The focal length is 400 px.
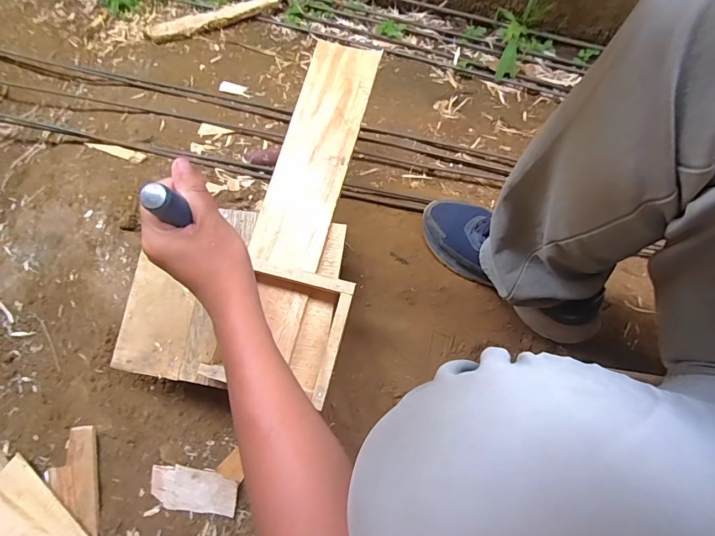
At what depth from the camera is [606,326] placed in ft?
1.98

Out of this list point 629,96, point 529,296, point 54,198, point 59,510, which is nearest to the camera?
point 629,96

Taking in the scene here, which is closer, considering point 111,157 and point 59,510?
point 59,510

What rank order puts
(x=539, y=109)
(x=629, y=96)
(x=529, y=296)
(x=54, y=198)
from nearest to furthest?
(x=629, y=96), (x=529, y=296), (x=54, y=198), (x=539, y=109)

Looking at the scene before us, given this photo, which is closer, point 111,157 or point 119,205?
point 119,205

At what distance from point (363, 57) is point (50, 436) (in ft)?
2.42

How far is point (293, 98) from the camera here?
0.80m

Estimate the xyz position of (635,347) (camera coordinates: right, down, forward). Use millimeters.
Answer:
(413, 118, 587)

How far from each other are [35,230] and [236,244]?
19.02 inches

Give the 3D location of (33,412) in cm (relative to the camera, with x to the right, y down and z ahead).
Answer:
(-50.2, 22.4, 61.4)

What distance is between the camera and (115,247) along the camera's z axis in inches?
23.86

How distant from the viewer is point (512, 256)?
49.3 centimetres

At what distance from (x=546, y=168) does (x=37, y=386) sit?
76.7cm

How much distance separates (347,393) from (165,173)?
476 millimetres

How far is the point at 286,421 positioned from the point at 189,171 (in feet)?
0.70

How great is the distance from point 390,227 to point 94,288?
0.47 meters

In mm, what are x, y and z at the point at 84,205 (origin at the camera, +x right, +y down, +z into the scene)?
(-435, -100, 631)

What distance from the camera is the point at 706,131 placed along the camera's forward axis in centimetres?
20.6

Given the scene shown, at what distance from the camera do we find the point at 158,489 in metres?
0.57

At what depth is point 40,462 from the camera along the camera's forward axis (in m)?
0.59

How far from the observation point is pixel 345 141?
55.3 centimetres

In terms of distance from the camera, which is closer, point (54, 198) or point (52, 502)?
point (52, 502)

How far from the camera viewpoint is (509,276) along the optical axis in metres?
0.50
